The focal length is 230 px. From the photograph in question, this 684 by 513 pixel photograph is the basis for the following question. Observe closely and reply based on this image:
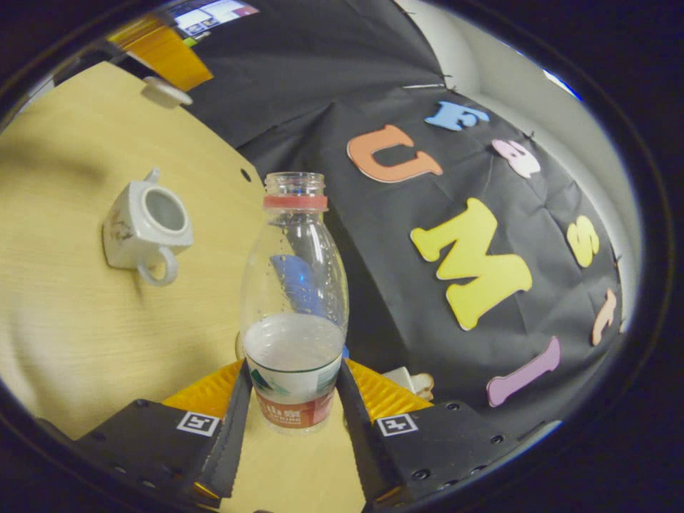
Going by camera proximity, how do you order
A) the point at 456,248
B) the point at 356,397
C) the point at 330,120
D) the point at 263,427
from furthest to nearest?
1. the point at 330,120
2. the point at 456,248
3. the point at 263,427
4. the point at 356,397

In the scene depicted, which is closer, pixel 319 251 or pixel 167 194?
pixel 319 251

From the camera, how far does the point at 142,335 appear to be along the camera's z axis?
0.123 metres

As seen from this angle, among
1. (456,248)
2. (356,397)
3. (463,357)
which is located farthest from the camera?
(456,248)

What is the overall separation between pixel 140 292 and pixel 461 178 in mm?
956

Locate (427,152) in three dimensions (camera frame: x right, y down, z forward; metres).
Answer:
(0.361, -0.465, 0.810)

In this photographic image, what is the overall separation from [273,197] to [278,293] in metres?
0.047

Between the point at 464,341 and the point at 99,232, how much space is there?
0.710 meters

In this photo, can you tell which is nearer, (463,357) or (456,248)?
(463,357)

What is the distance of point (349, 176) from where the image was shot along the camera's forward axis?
81.8 centimetres

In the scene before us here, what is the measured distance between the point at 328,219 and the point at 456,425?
749 millimetres

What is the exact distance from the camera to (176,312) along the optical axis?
17.3 centimetres

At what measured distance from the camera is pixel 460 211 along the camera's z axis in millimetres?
697

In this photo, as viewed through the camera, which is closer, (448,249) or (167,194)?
(167,194)

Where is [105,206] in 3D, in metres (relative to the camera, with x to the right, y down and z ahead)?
(-0.221, -0.066, 0.134)

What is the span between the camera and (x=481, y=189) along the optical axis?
72.7cm

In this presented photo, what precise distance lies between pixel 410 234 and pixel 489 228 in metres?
0.276

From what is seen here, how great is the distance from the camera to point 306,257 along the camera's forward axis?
3.78 inches

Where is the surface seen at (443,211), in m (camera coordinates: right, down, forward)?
(0.338, -0.168, 0.709)

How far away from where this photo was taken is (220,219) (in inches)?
14.33

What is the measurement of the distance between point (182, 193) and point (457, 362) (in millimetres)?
713

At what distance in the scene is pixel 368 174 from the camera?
801 millimetres

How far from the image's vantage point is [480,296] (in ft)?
1.806
